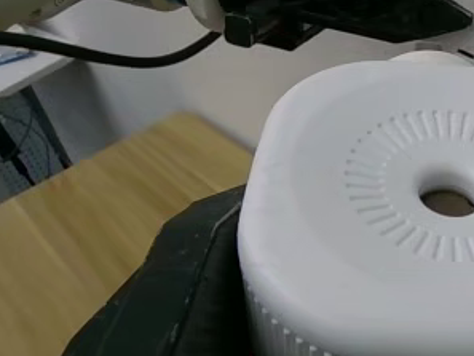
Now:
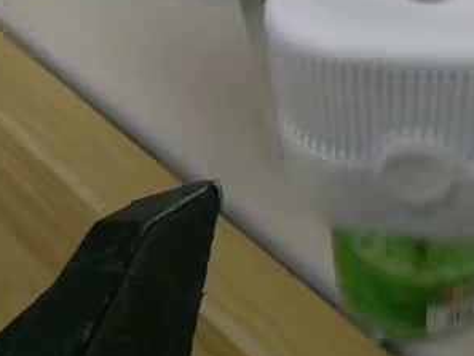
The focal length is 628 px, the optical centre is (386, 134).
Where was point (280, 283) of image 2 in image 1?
hidden
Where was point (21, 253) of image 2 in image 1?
hidden
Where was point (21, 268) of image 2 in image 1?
hidden
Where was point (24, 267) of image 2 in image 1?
hidden
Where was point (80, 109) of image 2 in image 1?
hidden
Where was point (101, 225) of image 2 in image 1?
on the gripper
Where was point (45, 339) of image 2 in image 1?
on the gripper
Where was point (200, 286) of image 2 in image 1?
on the gripper
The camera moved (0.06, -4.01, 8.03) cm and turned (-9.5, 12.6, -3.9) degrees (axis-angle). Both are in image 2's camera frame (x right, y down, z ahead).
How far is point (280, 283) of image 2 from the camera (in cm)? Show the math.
Same point in image 1: hidden, so can't triangulate
Depth ≈ 38.4 cm
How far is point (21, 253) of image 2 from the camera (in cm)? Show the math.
Same point in image 1: hidden, so can't triangulate
Depth ≈ 38.8 cm
